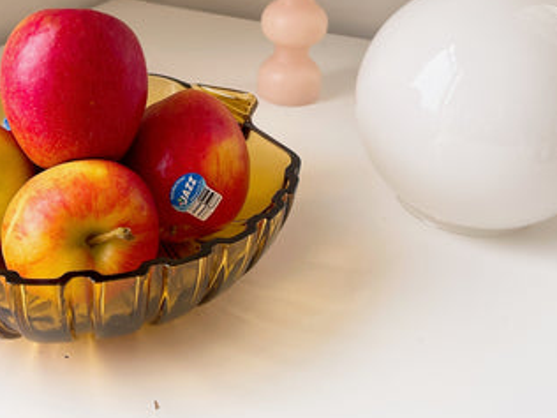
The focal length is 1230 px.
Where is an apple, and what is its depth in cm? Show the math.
Pixel: (73, 85)
Edges: (66, 7), (80, 159)
Size in pixels = √((80 - 66)² + (159 - 7)²) = 153 px
Real size ≈ 7.2 cm
Depth = focal length × real size / size in pixels = 1230 × 7.2 / 153 = 57.9 cm
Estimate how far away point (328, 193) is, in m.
0.69
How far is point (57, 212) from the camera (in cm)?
53.3
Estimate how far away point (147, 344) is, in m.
0.57
